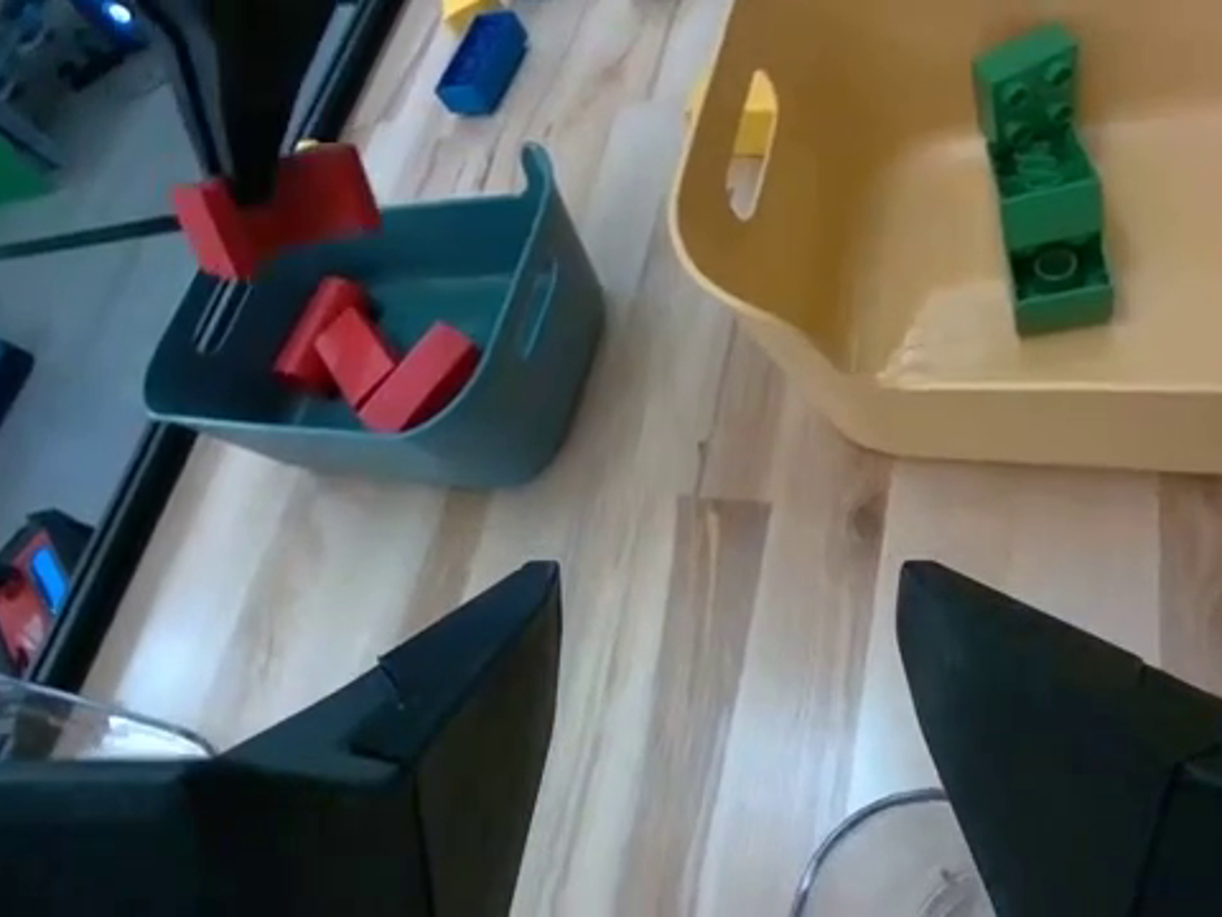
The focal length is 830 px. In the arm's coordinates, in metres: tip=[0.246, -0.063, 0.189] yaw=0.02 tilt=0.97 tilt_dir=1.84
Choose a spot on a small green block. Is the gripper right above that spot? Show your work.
Small green block: at (1060, 271)
Where the gripper would land: (887, 833)
Error right in the image: about 0.092 m
Error up in the image: about 0.173 m
Image right, in the arm's axes = (cos(yaw), sin(yaw)) = (cos(0.02), sin(0.02)) = (1.000, 0.020)
Image up, in the arm's axes = (-sin(yaw), cos(yaw)) = (-0.020, 1.000)
Move = error right * image right + error up * image up = 0.092 * (1.000, 0.020) + 0.173 * (-0.020, 1.000) = (0.089, 0.175) m
Target = tip + move = (0.246, -0.063) + (0.089, 0.175) = (0.335, 0.112) m
Length of the move = sqrt(0.089^2 + 0.175^2) = 0.196 m
Lined up (within 0.02 m)? 0.196 >= 0.02, so no
